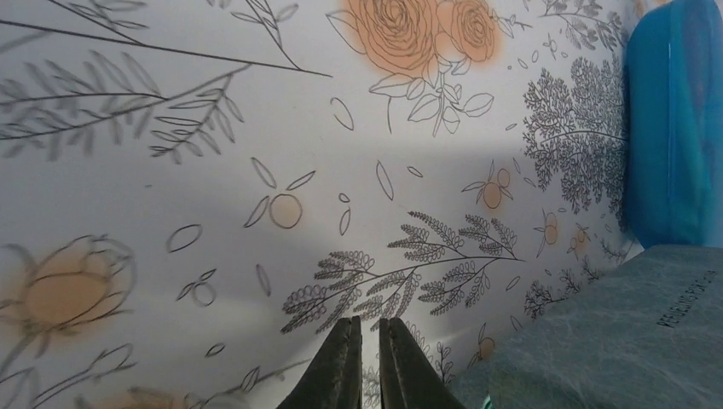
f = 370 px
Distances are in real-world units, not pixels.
Please estimate how far pixel (643, 130) lies from pixel (540, 262).
12 centimeters
Tell me: pixel (643, 130) or pixel (157, 20), which is nearer the camera?
Pixel (157, 20)
Please tell me the depth of pixel (401, 337) as seen from the camera.
8 centimeters
camera to pixel (555, 54) distance pls
18 centimeters
What's the depth to pixel (540, 262)?
17 centimeters
What's the range from the camera to pixel (130, 198)?
8 centimeters
How far from the camera would you say pixel (544, 273) is?
17 centimeters
